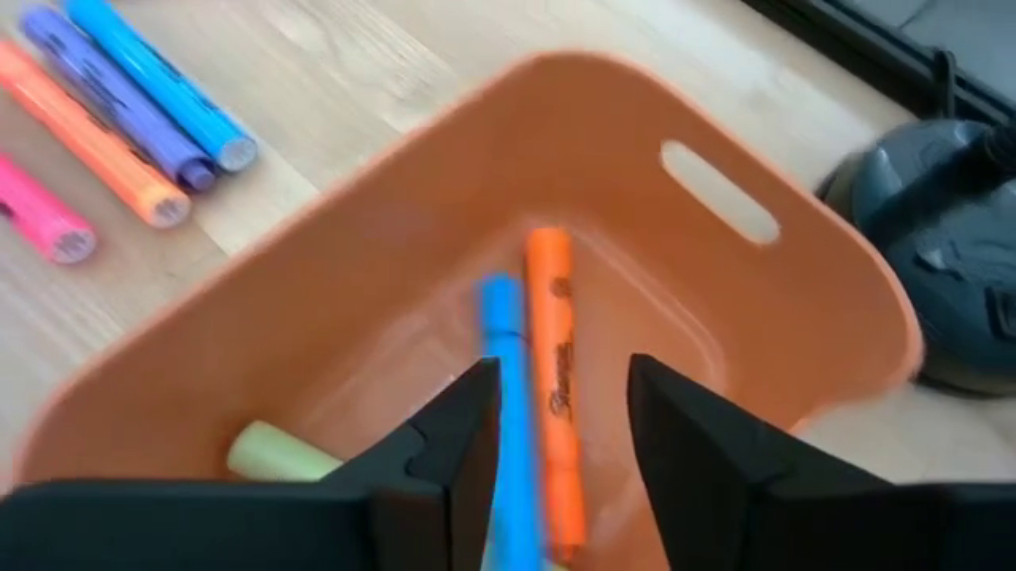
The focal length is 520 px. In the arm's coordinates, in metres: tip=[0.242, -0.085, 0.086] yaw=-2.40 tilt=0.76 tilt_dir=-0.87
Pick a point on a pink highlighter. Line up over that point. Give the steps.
Pink highlighter: pixel (48, 222)
Going straight down, the gripper lands at: (535, 426)
Gap right in the image ≈ -0.187 m
Gap up in the image ≈ 0.075 m
Image right, in the arm's axes = (cos(yaw), sin(yaw)) = (cos(-2.40), sin(-2.40)) = (-0.737, -0.675)
Image up, in the arm's axes = (-sin(yaw), cos(yaw)) = (0.675, -0.737)
Move = gap right * image right + gap up * image up = -0.187 * (-0.737, -0.675) + 0.075 * (0.675, -0.737) = (0.188, 0.071) m
Target = tip + move = (0.242, -0.085) + (0.188, 0.071) = (0.430, -0.014) m
Length of the move = sqrt(0.188^2 + 0.071^2) = 0.201 m
Lined up before the move (within 0.02 m)? 0.201 >= 0.02, so no
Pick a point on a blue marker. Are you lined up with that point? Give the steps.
Blue marker: pixel (196, 113)
Going straight down, the gripper lands at: (535, 426)
Gap right in the image ≈ -0.144 m
Gap up in the image ≈ 0.131 m
Image right, in the arm's axes = (cos(yaw), sin(yaw)) = (cos(-2.40), sin(-2.40)) = (-0.737, -0.675)
Image up, in the arm's axes = (-sin(yaw), cos(yaw)) = (0.675, -0.737)
Move = gap right * image right + gap up * image up = -0.144 * (-0.737, -0.675) + 0.131 * (0.675, -0.737) = (0.195, 0.001) m
Target = tip + move = (0.242, -0.085) + (0.195, 0.001) = (0.437, -0.084) m
Length of the move = sqrt(0.195^2 + 0.001^2) = 0.195 m
Lined up (within 0.02 m)? 0.195 >= 0.02, so no
